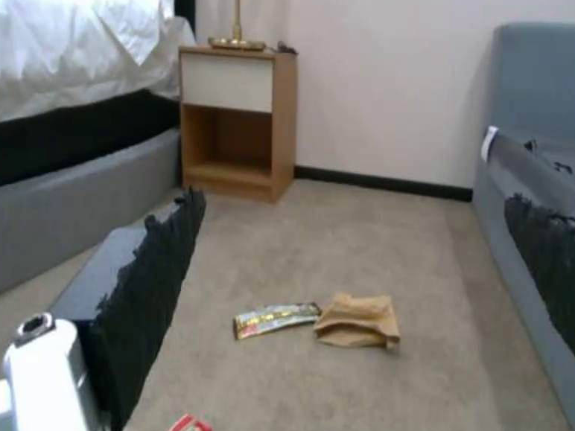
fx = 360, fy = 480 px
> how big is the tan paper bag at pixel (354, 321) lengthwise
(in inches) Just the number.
6.7
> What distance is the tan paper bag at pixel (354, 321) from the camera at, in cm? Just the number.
78.1
